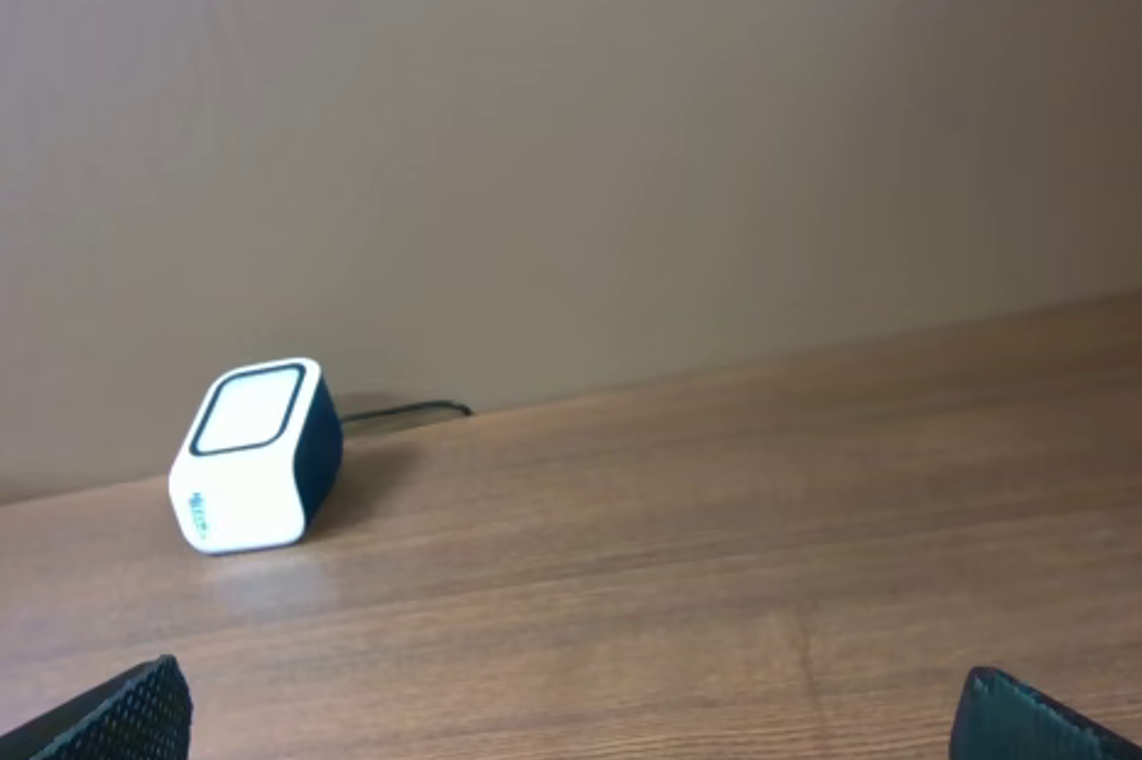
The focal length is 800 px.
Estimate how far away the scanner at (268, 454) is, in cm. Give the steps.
True size ≈ 11.0 cm
Opposite edges: (173, 465), (341, 446)
Size in pixels = √((341 − 173)² + (465 − 446)²) = 169 px
Depth = focal length × true size ÷ size in pixels = 800 × 11.0 ÷ 169 = 52.1 cm
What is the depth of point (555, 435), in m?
0.588
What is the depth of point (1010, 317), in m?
0.607
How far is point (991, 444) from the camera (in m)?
0.458
